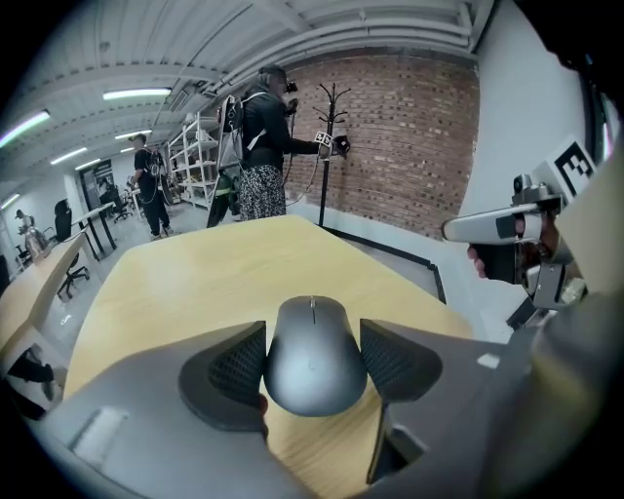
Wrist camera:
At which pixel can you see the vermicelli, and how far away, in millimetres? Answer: no vermicelli in this image
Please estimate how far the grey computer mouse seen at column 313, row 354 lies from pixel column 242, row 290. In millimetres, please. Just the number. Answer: 180
